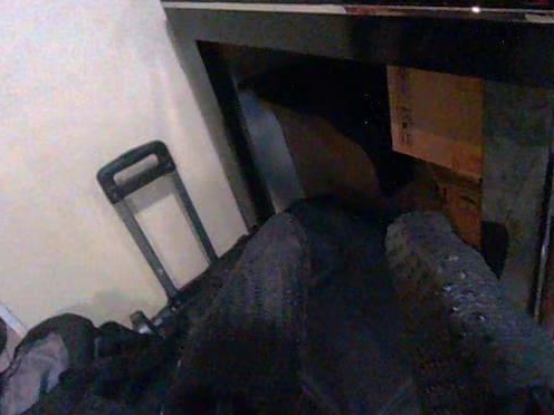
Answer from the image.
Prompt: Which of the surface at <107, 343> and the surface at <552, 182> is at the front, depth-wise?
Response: The surface at <552, 182> is closest.

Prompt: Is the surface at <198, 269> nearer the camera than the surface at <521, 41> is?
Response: No

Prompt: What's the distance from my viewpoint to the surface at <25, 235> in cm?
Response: Looks like 79.4 cm.

